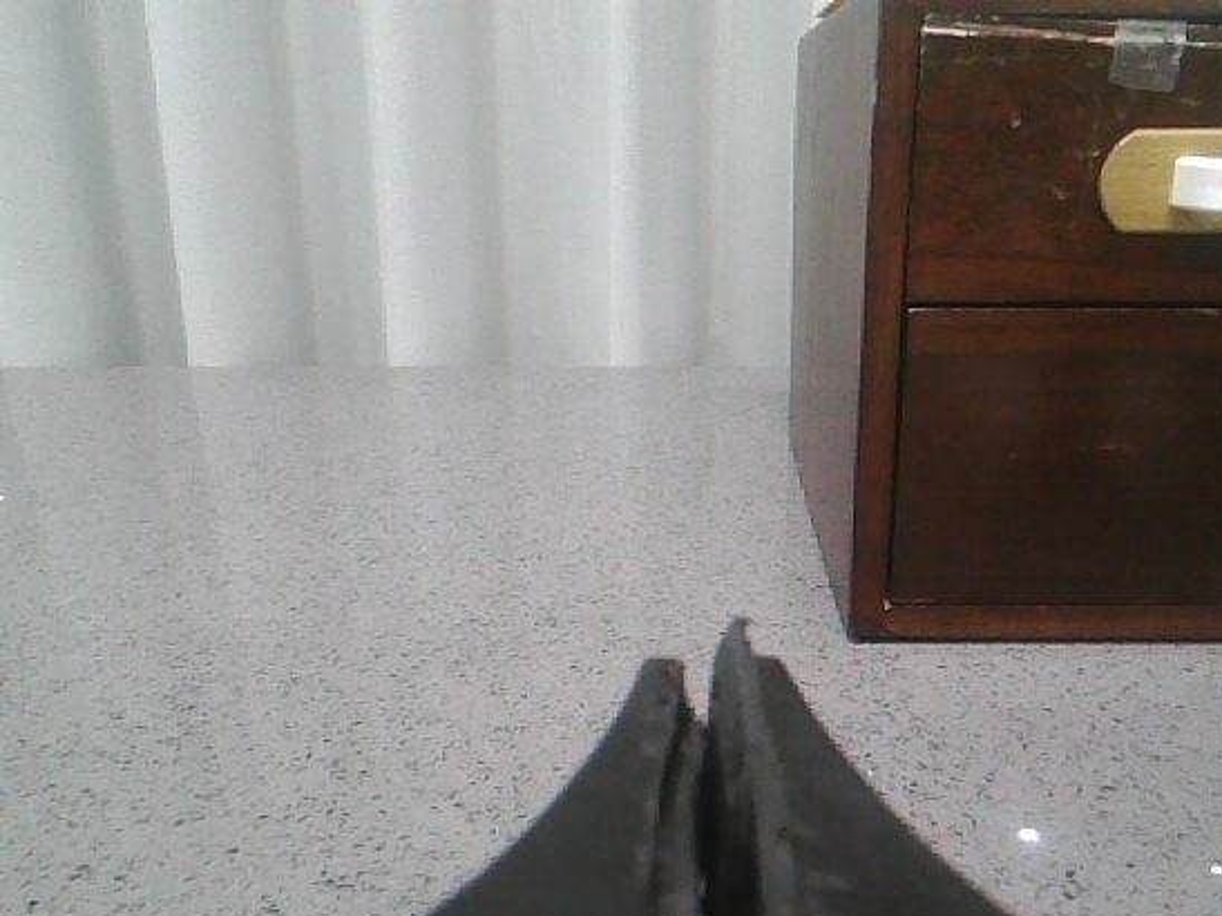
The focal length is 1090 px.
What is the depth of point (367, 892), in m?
0.259
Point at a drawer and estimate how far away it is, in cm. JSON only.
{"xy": [1100, 456], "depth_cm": 35.5}
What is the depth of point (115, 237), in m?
0.773
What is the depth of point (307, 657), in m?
0.370
